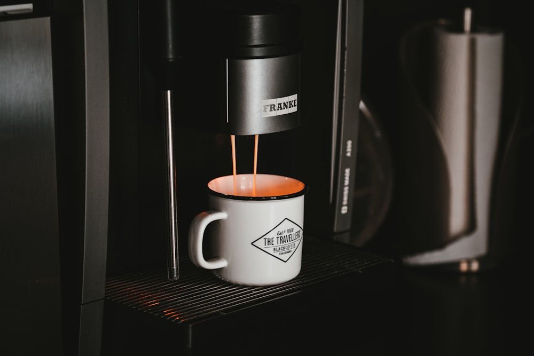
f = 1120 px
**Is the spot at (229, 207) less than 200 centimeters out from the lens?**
Yes.

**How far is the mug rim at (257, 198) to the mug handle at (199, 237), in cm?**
It comes to 6.0 centimeters.

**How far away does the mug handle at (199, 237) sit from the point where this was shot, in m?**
0.969 meters.

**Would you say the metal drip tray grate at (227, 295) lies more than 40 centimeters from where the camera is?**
Yes.

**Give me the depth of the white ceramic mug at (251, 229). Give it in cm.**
97.5 centimeters from the camera.

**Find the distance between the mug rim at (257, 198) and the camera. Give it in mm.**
That's 969 millimeters.

